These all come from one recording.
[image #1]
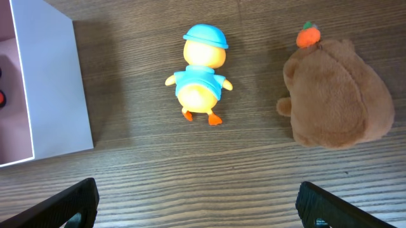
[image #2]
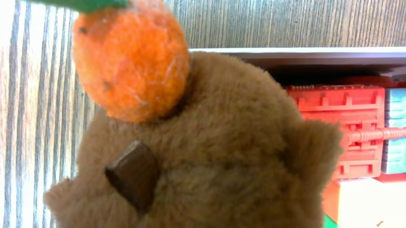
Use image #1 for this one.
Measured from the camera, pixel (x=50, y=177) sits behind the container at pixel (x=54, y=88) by 55 mm.
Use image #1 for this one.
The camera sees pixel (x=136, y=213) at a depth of 273 mm.
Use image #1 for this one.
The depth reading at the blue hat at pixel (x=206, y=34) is 229 mm.
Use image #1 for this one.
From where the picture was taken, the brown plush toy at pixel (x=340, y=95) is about 174 mm away.
